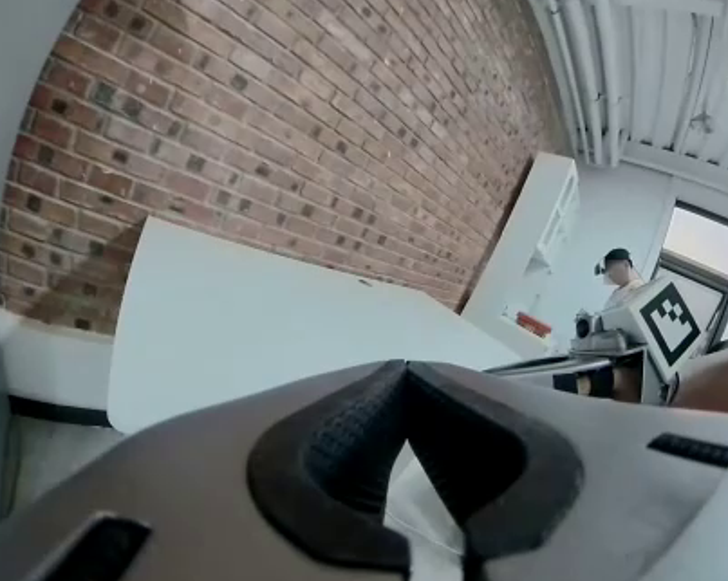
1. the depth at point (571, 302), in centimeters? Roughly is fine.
216
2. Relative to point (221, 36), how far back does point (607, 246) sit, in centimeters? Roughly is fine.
154
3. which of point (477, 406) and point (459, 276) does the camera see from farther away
point (459, 276)
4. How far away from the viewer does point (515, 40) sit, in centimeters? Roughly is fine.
95
